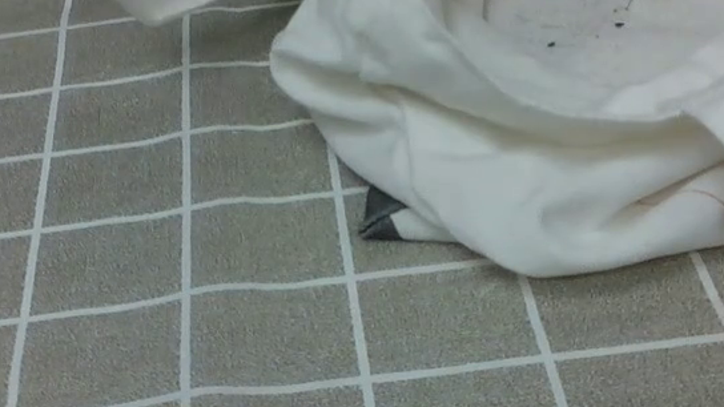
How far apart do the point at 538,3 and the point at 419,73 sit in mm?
115

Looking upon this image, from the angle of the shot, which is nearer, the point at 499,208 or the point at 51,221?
the point at 499,208

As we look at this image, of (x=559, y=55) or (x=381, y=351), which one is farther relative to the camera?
(x=559, y=55)

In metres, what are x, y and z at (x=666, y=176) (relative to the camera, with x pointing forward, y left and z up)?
(0.314, -0.078, 0.007)

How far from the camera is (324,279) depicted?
0.332 m

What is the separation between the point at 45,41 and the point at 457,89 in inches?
7.38

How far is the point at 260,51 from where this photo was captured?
42.2cm

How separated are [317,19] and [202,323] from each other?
96mm

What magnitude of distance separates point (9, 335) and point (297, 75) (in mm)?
112

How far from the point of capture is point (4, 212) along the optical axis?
1.191 feet

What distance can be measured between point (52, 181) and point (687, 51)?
0.206 metres

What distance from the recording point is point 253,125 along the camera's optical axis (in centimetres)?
38.8

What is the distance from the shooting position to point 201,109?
1.300 feet

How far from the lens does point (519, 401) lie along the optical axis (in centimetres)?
29.7

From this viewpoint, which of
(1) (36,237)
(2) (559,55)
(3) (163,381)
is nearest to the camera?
(3) (163,381)

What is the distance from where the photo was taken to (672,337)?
310 millimetres

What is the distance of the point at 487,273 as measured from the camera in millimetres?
331

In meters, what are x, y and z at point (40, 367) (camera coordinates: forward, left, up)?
(0.313, 0.085, -0.044)

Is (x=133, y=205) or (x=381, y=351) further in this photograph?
(x=133, y=205)

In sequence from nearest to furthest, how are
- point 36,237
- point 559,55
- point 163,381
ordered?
point 163,381, point 36,237, point 559,55

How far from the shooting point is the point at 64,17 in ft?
1.468

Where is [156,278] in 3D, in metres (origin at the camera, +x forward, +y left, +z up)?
(0.336, 0.058, -0.021)

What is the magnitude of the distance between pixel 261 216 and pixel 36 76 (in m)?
0.117
